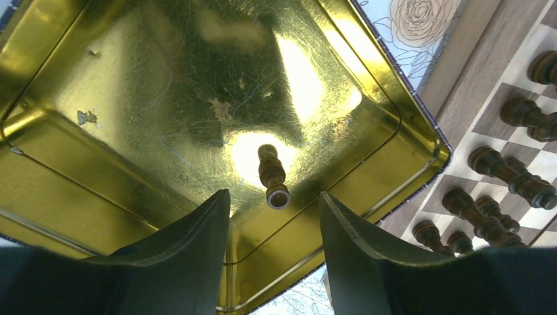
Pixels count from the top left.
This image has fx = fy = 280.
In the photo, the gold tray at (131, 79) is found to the left of the gripper.
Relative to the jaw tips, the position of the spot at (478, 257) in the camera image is lower.
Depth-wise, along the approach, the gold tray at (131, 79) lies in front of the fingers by 41 mm.
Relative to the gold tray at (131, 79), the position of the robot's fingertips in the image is lower.
